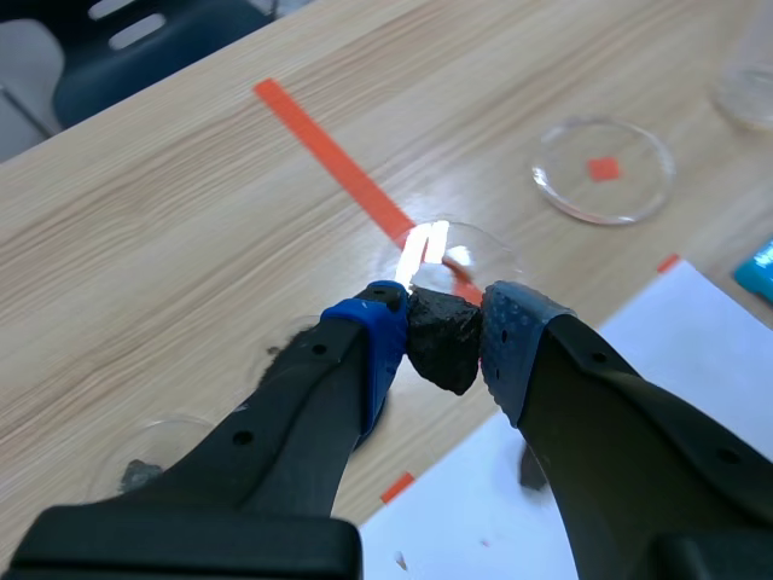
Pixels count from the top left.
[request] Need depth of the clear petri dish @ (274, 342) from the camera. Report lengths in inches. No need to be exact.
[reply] 12 inches
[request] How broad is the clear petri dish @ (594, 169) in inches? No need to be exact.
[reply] 4 inches
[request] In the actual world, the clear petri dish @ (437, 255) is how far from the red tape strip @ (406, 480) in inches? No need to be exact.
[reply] 6 inches
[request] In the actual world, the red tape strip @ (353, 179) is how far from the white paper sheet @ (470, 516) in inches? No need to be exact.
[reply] 9 inches
